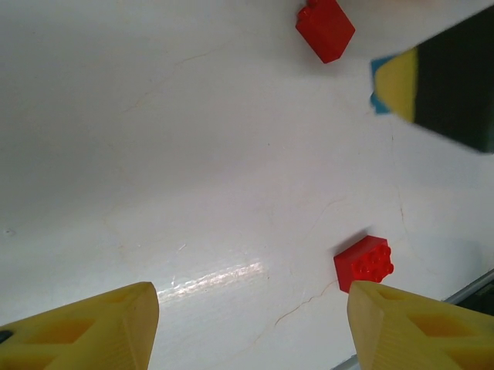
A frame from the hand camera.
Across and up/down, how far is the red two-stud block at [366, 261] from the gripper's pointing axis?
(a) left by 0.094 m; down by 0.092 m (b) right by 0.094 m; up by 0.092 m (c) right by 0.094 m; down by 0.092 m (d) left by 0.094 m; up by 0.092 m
c
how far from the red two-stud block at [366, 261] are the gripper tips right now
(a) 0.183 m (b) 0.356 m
a
